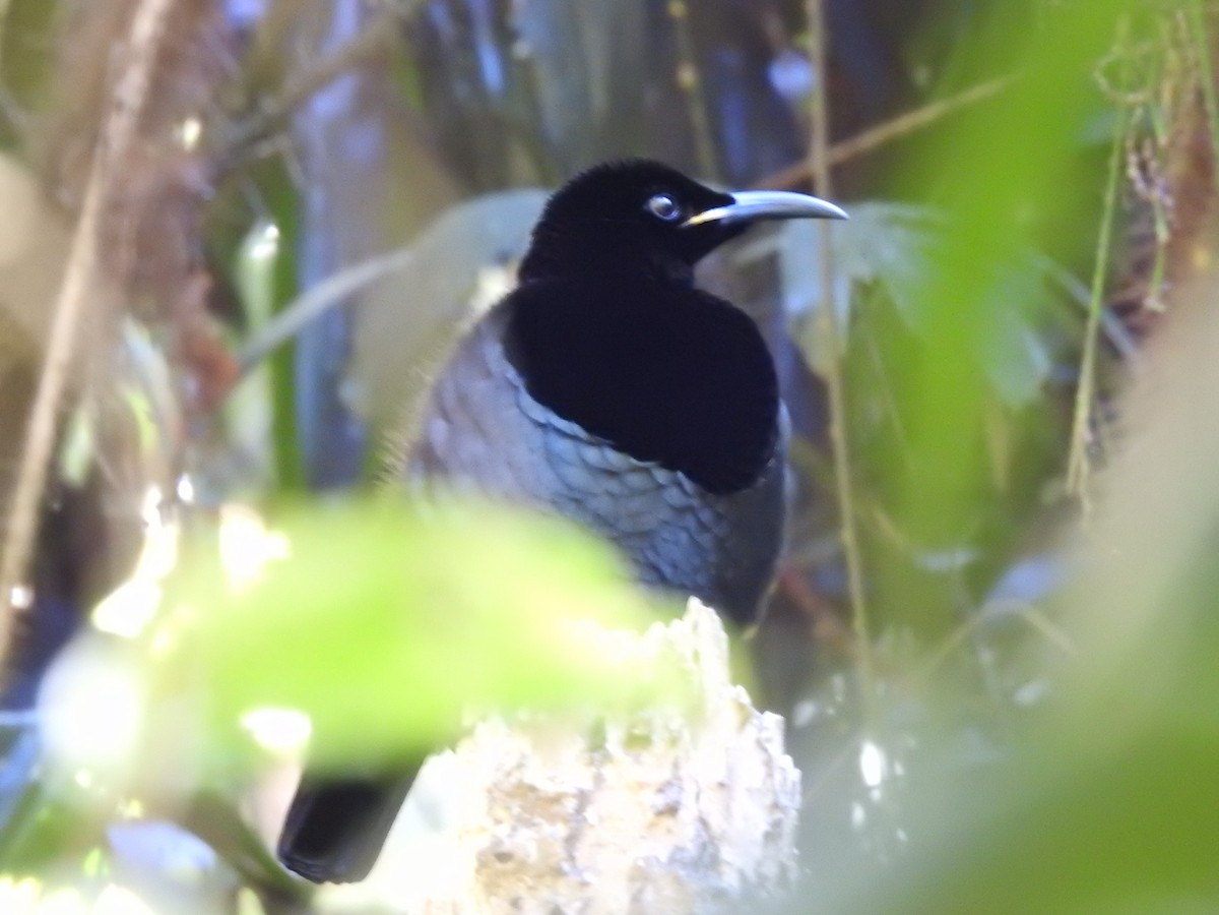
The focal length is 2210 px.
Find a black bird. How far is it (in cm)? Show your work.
Location: (601, 425)
Endpoints: (353, 878), (727, 195)
Size in pixels = √((727 − 353)² + (878 − 195)²) = 779 px
Real size ≈ 20.5 cm
Distance = focal length × real size ÷ size in pixels = 2210 × 20.5 ÷ 779 = 58.2 cm
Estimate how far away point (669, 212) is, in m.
0.62
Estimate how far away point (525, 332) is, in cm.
57.9
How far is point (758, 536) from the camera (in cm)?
60.0
